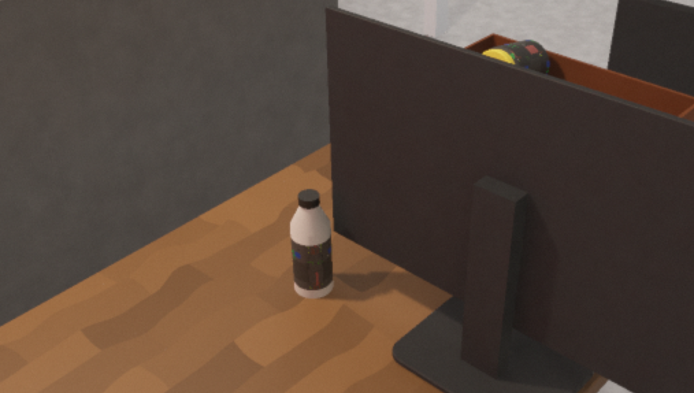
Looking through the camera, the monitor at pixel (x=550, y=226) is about 92.4 cm away.
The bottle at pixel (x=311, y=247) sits 115.6 cm from the camera.
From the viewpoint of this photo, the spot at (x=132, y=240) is 171.4 cm away.
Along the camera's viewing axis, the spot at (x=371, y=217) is 113.4 cm out.
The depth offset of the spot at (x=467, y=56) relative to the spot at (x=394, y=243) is -22.3 cm.
